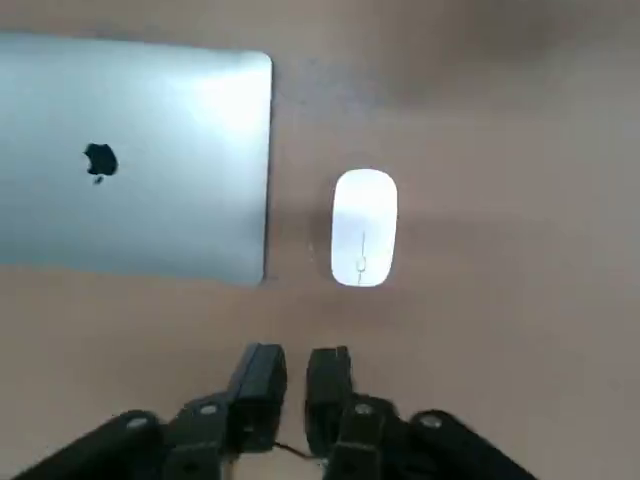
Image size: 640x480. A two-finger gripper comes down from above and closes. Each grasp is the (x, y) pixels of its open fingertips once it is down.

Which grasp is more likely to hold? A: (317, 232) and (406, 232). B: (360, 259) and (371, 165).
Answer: A

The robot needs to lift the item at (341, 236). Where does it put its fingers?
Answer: [[322, 226], [404, 228]]

